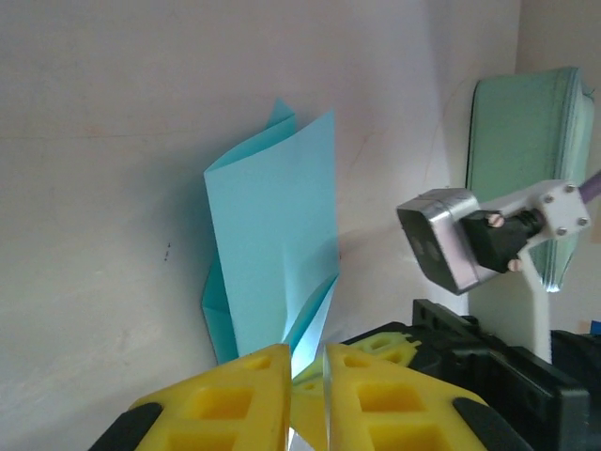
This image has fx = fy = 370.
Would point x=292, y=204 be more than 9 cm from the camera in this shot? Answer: yes
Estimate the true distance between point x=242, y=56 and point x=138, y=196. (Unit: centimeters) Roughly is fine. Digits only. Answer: 7
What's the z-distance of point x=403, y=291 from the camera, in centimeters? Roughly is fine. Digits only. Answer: 31
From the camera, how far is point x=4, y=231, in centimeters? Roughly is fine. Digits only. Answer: 10
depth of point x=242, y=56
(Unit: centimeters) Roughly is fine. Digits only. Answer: 15
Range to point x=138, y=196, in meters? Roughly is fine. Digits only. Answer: 0.13
